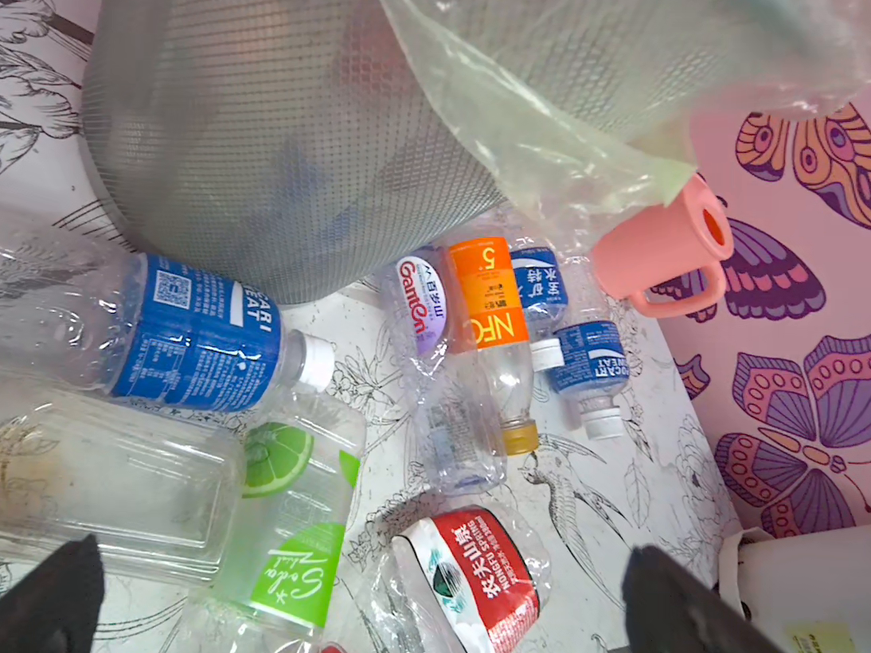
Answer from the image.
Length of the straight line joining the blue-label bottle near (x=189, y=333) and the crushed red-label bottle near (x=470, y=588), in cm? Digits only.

21.7

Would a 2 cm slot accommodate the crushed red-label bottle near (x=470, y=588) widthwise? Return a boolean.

false

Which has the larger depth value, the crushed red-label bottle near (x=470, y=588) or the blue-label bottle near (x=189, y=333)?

crushed red-label bottle

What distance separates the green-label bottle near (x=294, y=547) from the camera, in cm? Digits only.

24.2

